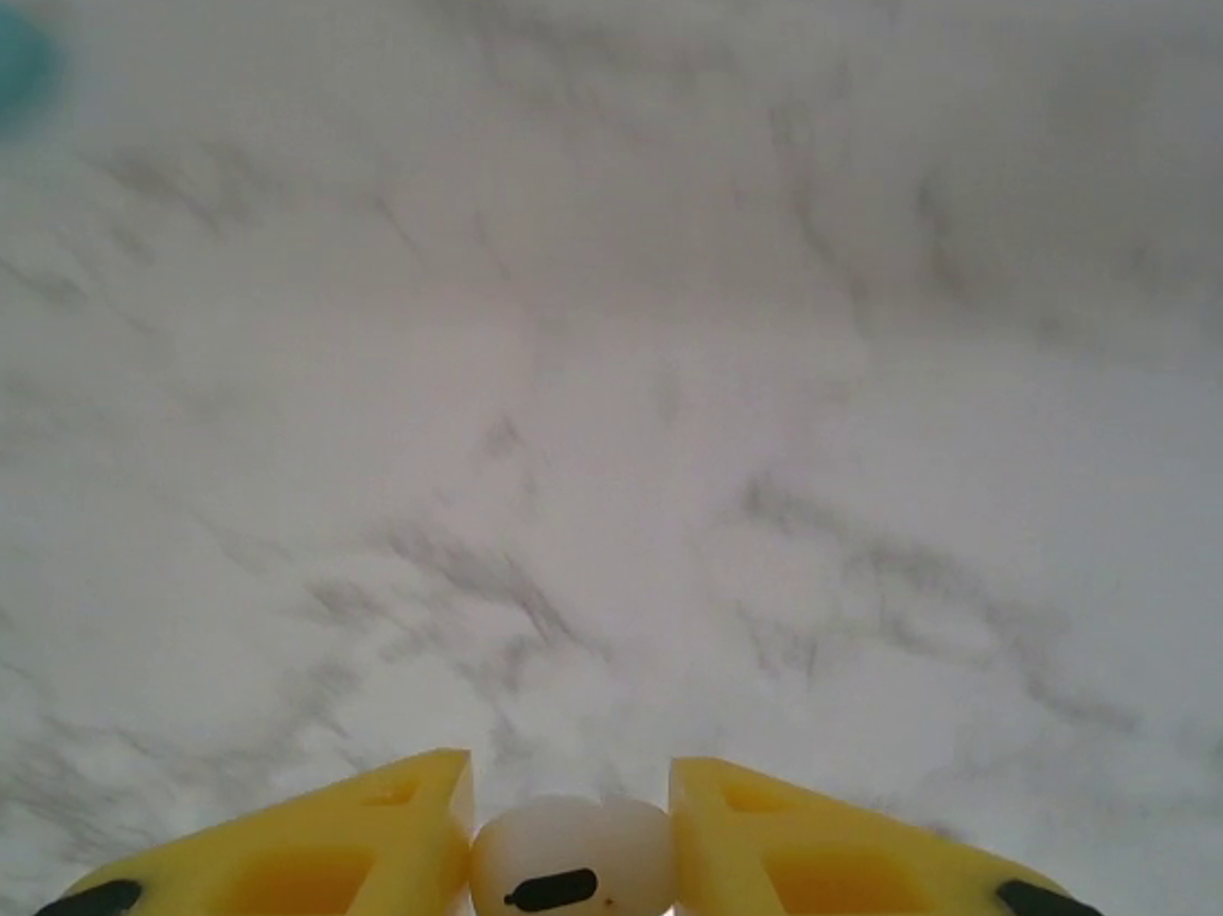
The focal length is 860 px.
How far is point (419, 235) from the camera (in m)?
0.297
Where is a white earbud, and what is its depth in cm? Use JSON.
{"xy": [559, 888], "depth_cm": 8.3}
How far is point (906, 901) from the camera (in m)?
0.067
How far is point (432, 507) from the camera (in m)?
0.291
